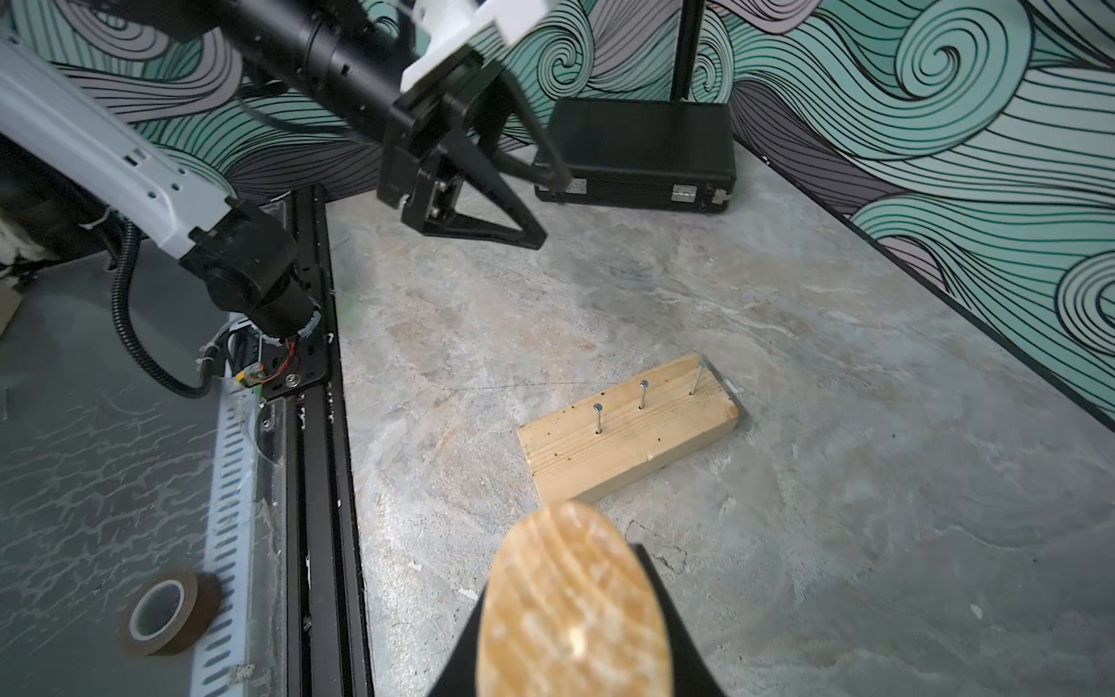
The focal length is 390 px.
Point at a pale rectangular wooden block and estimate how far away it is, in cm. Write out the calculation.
Pixel: (582, 466)
Opposite edges: (532, 475), (724, 390)
Span in the image = √((724 − 532)² + (475 − 390)²) = 210 px
Real span ≈ 20.4 cm
Depth = focal length × real span ÷ span in the image = 390 × 20.4 ÷ 210 = 37.9 cm
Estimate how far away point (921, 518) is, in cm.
35.9
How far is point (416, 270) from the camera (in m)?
0.56
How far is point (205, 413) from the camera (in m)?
0.44
